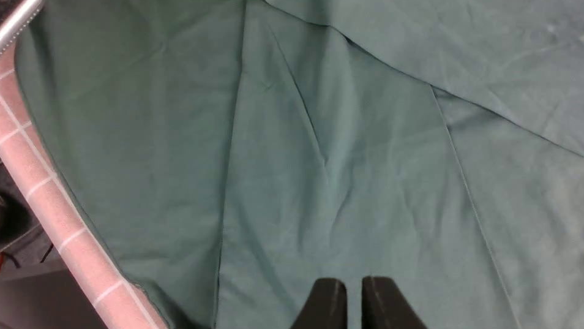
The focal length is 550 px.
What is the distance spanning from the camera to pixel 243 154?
418mm

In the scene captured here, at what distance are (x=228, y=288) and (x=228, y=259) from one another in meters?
0.021

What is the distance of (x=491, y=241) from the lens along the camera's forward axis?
0.387m

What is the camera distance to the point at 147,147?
0.428 meters

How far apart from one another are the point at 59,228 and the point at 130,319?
86 millimetres

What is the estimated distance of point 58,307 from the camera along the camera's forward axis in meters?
0.627

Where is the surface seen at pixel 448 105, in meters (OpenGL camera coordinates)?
(0.121, 0.046, -0.422)

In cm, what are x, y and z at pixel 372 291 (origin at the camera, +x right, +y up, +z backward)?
(1.5, -2.4, -10.6)

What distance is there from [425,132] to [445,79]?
4.8 cm

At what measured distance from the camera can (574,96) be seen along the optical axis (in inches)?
16.33

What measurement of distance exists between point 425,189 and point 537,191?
8.2cm

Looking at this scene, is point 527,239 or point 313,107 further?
point 313,107

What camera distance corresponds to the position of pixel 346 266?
38.7cm

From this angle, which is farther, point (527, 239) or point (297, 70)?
point (297, 70)

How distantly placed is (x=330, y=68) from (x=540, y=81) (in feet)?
0.538

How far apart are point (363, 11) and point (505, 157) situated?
6.38 inches

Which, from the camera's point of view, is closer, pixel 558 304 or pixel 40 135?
pixel 558 304

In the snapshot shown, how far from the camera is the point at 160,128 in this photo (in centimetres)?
43.2

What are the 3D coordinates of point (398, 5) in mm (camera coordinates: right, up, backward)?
(87, 129, -449)

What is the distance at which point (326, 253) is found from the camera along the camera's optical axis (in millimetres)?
390

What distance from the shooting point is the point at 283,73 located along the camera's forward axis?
439 millimetres
